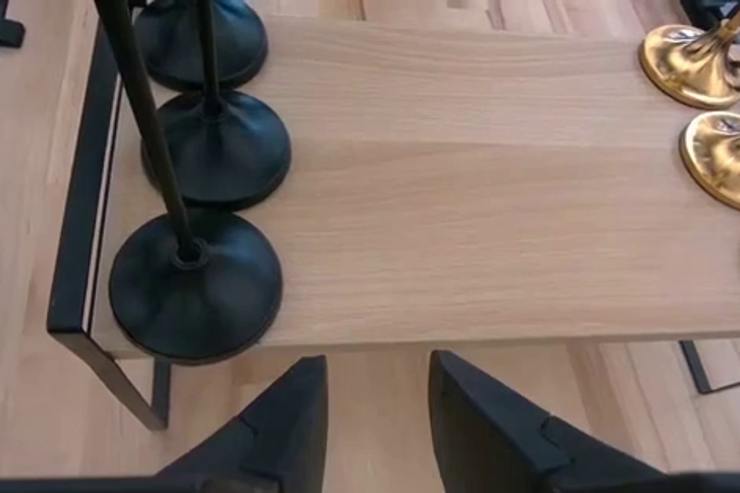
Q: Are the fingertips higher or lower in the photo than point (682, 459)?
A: In the photo, the fingertips appear higher than point (682, 459).
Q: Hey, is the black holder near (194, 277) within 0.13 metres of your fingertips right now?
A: Yes
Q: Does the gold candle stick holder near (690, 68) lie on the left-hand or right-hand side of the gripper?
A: Easy: right.
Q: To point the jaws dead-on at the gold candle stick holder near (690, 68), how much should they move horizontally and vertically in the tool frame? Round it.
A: It's 20 centimetres right and 7 centimetres up.
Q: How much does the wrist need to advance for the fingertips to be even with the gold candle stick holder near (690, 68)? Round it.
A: 23 centimetres.
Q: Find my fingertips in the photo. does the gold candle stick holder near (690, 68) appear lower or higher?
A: In the photo, the gold candle stick holder near (690, 68) appears higher than the fingertips.
